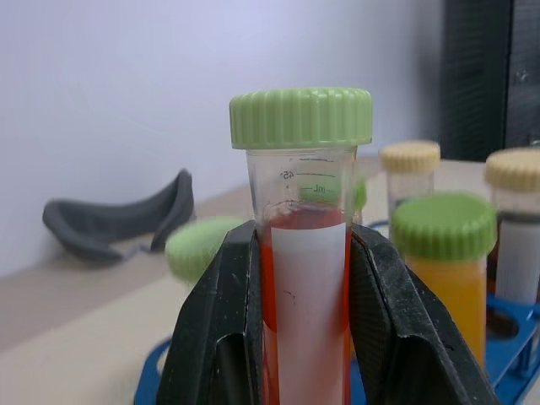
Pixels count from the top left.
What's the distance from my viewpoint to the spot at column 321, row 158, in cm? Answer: 7.2 centimeters
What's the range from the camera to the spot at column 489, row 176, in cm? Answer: 15.9 centimeters
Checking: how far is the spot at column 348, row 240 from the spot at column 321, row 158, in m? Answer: 0.022 meters
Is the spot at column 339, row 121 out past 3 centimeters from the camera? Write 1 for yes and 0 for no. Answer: 1
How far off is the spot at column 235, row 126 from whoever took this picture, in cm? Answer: 7.6 centimeters
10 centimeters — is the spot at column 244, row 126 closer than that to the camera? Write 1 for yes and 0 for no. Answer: 1
